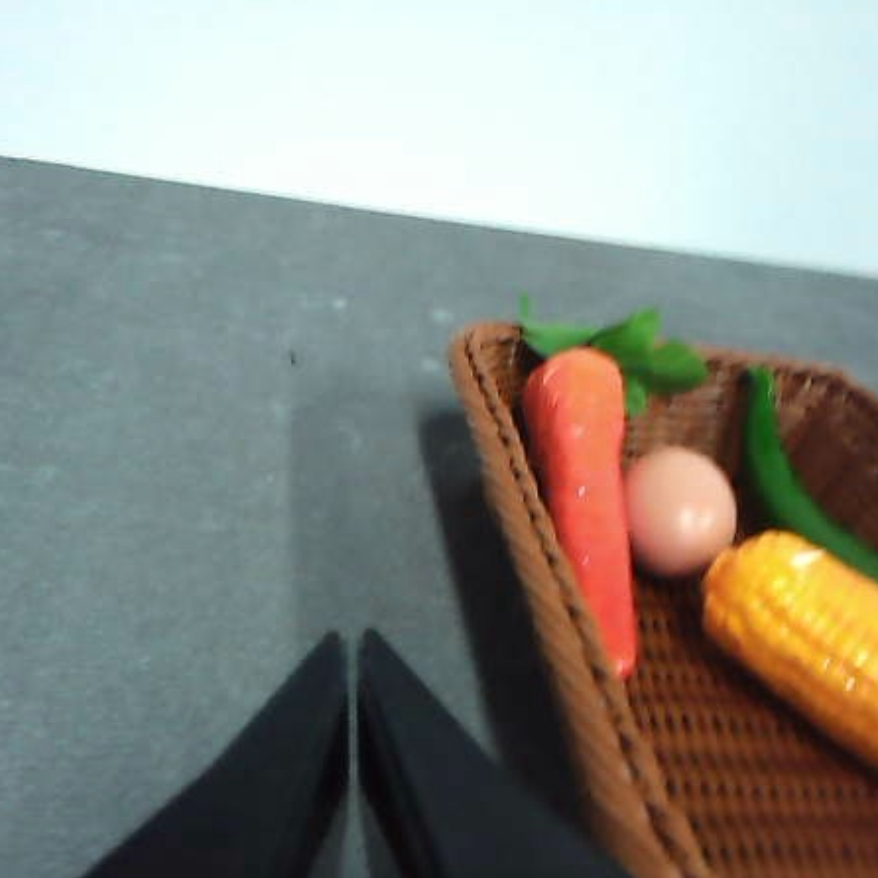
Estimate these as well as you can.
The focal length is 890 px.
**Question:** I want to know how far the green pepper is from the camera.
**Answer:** 35.7cm

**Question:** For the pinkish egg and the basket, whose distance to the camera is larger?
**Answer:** the pinkish egg

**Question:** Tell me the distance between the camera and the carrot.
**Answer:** 34.5cm

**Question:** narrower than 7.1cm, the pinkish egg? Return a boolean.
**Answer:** true

